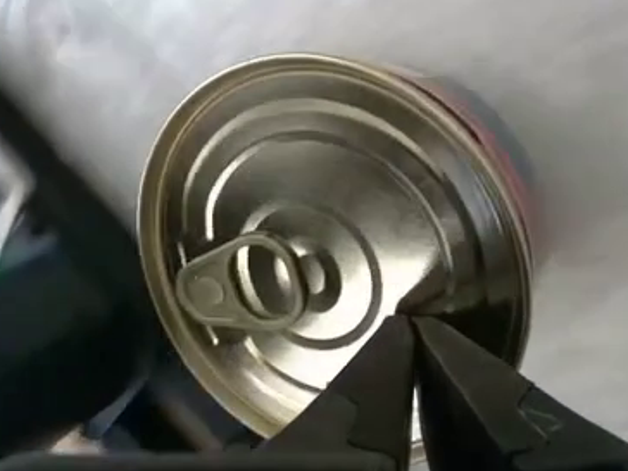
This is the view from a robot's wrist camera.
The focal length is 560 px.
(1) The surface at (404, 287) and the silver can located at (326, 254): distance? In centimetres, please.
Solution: Somewhere around 1.8 centimetres.
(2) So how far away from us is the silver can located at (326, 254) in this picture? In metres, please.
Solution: It's about 0.119 metres away.
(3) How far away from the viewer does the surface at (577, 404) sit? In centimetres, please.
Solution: About 13.9 centimetres from the camera.
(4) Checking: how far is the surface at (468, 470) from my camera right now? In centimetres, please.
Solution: I'd say 6.9 centimetres.
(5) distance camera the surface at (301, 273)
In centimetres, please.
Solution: Its depth is about 12.2 centimetres.
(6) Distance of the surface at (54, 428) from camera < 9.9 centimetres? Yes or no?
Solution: No
